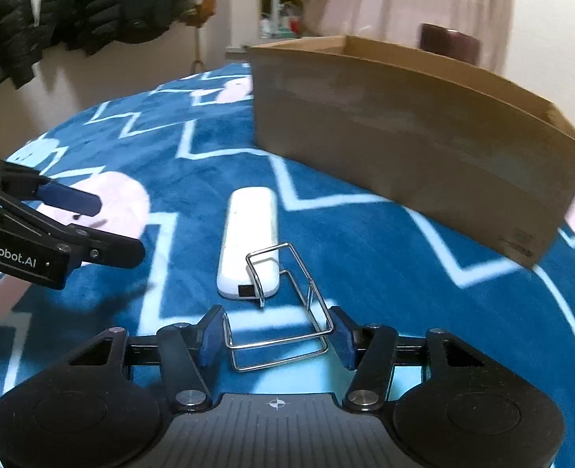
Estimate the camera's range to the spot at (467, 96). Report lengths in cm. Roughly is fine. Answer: 17 centimeters
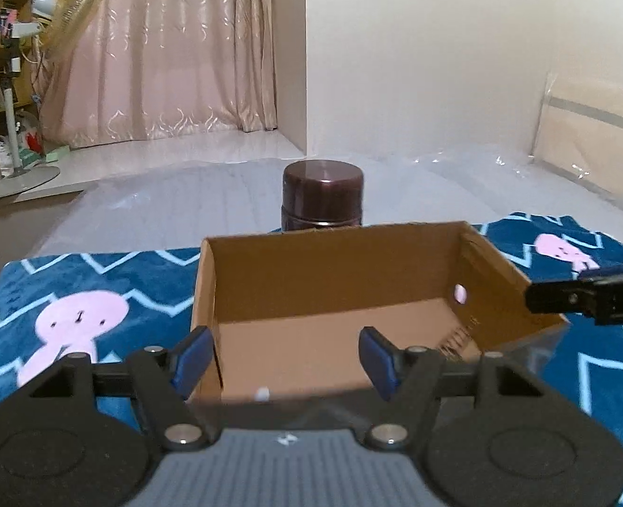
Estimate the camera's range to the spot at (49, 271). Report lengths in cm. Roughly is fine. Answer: 51 centimeters
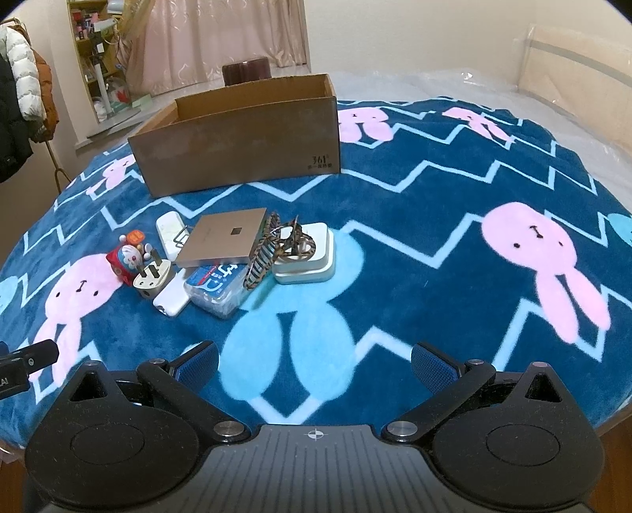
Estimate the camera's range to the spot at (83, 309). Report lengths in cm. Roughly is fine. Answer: 29 centimeters
